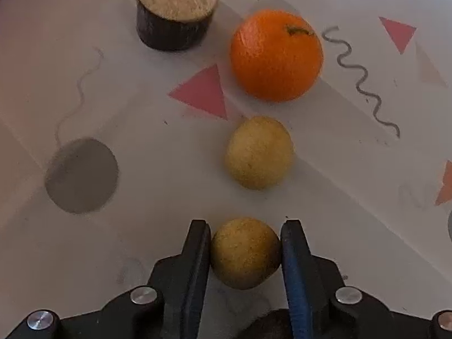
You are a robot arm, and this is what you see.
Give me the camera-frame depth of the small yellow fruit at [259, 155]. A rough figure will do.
124 mm, roughly.

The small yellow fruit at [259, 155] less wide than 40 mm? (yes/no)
Yes.

